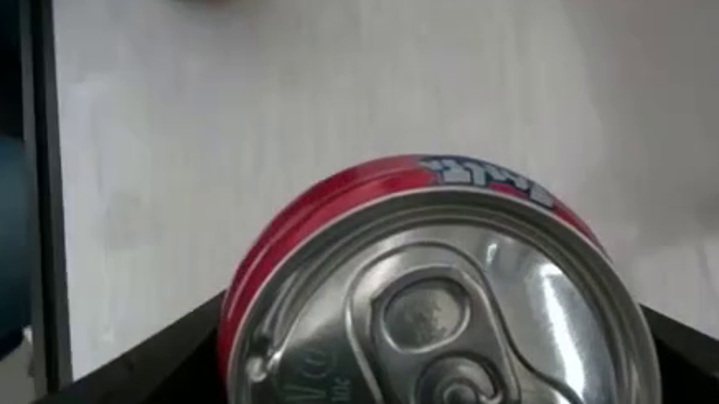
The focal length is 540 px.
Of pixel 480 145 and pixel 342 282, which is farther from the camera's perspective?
pixel 480 145

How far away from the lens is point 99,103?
0.246 m

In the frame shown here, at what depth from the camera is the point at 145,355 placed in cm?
7.3

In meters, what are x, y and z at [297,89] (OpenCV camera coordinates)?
(-0.025, -0.046, 0.223)

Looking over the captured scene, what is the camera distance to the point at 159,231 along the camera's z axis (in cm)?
22.6

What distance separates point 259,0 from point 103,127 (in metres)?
0.089

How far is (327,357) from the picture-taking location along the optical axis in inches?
2.82

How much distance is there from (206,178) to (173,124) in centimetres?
3.0

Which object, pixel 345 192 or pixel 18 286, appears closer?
pixel 345 192

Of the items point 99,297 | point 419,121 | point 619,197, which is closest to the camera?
point 619,197

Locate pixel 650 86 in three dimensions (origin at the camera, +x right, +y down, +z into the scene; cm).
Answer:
(10.3, -4.1, 18.7)

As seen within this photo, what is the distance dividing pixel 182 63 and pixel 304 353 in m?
0.198

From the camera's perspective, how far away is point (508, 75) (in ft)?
0.660

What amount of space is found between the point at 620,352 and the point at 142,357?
0.064 meters

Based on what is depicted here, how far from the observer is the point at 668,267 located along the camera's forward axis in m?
0.174

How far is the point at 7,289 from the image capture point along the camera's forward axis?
0.417 m

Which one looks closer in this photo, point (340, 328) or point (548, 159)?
point (340, 328)

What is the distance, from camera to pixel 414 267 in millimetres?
73

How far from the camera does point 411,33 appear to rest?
215 millimetres

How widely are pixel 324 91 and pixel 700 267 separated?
0.495 feet

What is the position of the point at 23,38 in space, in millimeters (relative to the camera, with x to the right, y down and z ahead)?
(-161, -78, 264)

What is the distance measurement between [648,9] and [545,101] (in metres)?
0.050

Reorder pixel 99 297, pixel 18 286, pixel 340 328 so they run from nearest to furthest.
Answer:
pixel 340 328
pixel 99 297
pixel 18 286
